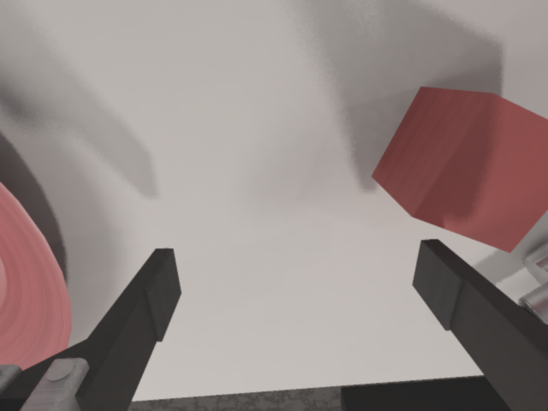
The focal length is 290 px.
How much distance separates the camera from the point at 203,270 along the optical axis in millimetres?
157

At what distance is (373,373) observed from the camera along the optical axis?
19.7 cm

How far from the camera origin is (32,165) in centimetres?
13.1

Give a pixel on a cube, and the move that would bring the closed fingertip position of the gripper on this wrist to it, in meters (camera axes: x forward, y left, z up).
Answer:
[469, 165], offset (-0.020, -0.053, 0.036)

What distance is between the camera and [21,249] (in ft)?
0.438

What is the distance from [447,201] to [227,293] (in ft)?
0.394

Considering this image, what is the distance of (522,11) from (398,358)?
0.194 meters

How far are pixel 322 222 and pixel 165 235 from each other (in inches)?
3.17

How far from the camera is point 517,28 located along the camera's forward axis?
0.368 feet

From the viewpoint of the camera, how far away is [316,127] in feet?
0.414

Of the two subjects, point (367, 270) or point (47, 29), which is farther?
point (367, 270)

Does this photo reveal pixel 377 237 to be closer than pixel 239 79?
No

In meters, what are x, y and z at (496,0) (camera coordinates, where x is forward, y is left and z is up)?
(0.108, -0.084, 0.077)

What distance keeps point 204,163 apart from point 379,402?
4.467 ft

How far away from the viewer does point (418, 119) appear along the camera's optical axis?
114mm

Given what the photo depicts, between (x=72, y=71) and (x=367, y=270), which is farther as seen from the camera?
(x=367, y=270)

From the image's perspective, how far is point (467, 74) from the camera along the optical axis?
11.9 centimetres

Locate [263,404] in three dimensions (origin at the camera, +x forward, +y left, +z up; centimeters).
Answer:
(124.5, 4.6, -86.2)
